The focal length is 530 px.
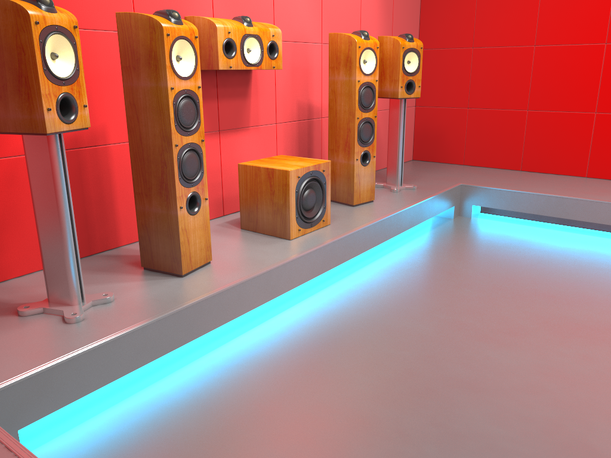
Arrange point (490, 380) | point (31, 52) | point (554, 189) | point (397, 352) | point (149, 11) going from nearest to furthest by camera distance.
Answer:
1. point (31, 52)
2. point (490, 380)
3. point (397, 352)
4. point (149, 11)
5. point (554, 189)

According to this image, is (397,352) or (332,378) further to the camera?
(397,352)

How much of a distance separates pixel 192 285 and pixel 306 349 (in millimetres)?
526

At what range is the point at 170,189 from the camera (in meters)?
2.11

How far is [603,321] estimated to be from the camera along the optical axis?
7.71 ft

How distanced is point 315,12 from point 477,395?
2.68m

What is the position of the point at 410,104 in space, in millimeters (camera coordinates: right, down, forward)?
(960, -1134, 4823)

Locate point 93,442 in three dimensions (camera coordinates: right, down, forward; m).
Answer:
(-0.64, 0.65, 1.60)

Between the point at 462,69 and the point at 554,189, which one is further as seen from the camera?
the point at 462,69

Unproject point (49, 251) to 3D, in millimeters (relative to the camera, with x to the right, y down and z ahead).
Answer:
(-899, 78, 1856)

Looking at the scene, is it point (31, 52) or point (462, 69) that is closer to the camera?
point (31, 52)

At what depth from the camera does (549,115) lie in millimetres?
4233

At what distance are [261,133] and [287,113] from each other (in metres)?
0.28

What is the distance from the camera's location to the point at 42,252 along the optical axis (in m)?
1.87

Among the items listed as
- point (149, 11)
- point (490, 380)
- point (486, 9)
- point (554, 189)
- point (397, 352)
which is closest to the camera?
point (490, 380)

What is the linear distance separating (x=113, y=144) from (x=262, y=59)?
0.92 m

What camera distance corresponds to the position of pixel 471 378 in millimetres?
1920

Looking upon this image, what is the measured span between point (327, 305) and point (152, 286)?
33.1 inches

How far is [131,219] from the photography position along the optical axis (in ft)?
8.61

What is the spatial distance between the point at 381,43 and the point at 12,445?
10.5 ft

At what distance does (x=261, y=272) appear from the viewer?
7.40ft

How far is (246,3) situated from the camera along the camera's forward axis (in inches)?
118

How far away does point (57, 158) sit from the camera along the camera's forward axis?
1749 millimetres
